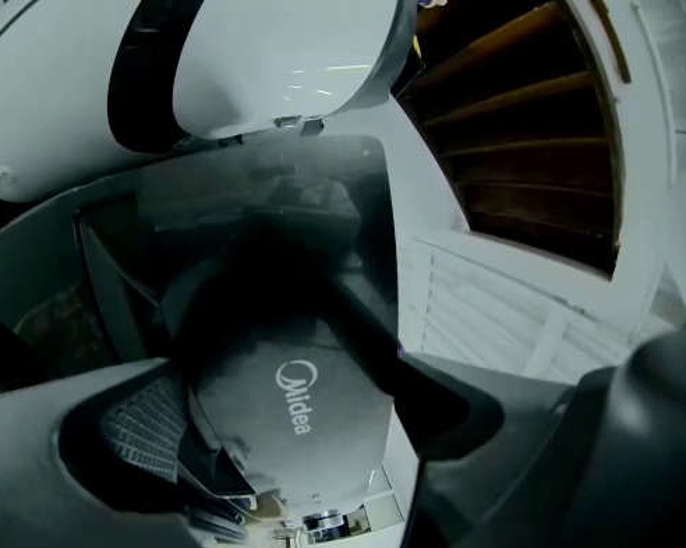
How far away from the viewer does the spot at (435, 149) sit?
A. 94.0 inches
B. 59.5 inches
B. 59.5 inches
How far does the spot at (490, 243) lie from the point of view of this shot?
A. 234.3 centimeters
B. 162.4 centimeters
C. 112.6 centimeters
B. 162.4 centimeters
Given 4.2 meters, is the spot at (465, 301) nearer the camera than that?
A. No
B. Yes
B. Yes
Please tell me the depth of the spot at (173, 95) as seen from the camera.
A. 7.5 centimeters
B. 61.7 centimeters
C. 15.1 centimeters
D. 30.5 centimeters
C. 15.1 centimeters
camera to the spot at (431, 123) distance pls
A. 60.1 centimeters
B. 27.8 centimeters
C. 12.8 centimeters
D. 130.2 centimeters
D. 130.2 centimeters
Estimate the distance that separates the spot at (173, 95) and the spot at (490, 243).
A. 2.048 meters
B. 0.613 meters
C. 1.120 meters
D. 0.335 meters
A. 2.048 meters
